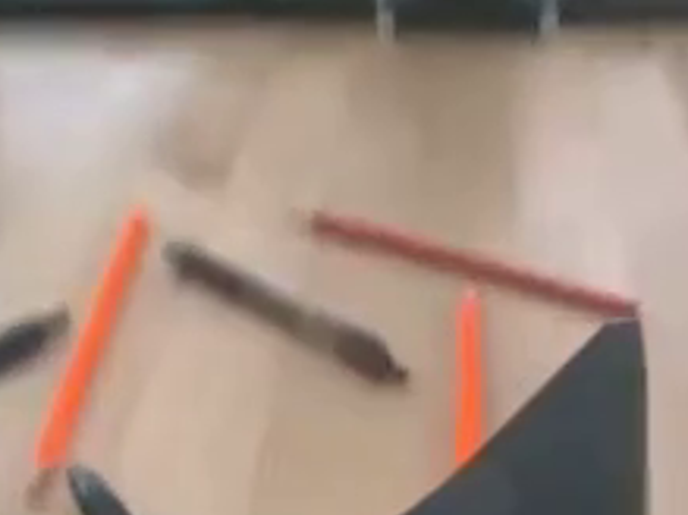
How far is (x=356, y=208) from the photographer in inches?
19.88

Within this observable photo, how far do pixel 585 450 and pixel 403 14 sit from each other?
62.9cm

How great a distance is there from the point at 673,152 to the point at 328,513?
0.29 metres

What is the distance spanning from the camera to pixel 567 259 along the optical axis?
45.2 centimetres

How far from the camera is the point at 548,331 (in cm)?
41.0

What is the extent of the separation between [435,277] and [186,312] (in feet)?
0.33

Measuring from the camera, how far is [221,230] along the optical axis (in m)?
0.50

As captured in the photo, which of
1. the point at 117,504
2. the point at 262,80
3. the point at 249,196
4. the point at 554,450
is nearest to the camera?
the point at 554,450

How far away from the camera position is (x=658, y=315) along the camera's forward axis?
1.349 ft

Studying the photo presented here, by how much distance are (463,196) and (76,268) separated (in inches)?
6.82

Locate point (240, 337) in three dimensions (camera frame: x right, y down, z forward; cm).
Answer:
(-3.8, 3.1, 42.8)

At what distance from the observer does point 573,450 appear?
7.7 cm

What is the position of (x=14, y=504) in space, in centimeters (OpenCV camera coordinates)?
(-10.1, 7.9, 36.8)

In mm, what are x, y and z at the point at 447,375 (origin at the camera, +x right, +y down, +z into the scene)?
(40, 45, 395)

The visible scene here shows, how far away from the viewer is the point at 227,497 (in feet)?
1.17

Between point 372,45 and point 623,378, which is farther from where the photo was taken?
point 372,45

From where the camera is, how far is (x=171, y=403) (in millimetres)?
400

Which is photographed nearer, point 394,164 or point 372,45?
point 394,164

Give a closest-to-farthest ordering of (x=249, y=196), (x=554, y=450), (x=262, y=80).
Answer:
(x=554, y=450), (x=249, y=196), (x=262, y=80)

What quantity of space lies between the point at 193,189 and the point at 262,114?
0.09 meters

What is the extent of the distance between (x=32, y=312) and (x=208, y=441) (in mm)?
116

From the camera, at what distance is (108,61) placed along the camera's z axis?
26.65 inches

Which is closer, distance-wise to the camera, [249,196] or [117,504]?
[117,504]
